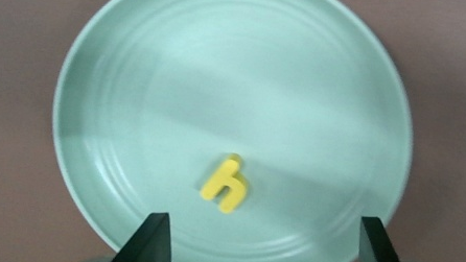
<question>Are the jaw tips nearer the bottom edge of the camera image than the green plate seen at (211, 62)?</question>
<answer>yes</answer>
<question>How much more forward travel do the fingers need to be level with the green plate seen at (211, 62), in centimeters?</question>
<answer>7.8</answer>
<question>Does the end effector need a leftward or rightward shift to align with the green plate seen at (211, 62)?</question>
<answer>left</answer>
